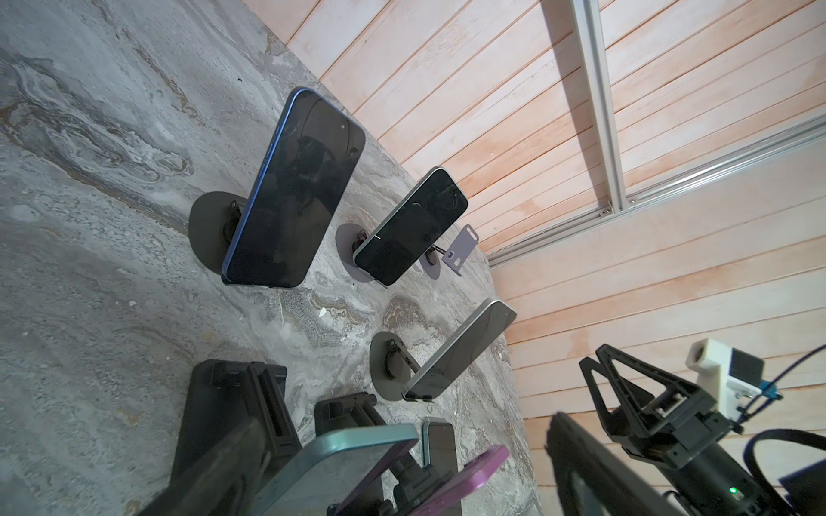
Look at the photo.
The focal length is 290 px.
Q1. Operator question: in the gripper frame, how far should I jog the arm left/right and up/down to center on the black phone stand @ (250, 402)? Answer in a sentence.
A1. It's 10.2 cm to the left and 7.4 cm down in the gripper's frame.

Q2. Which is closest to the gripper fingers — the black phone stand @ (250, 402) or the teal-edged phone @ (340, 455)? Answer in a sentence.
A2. Of the black phone stand @ (250, 402) and the teal-edged phone @ (340, 455), the manipulator's fingertips sit nearer to the teal-edged phone.

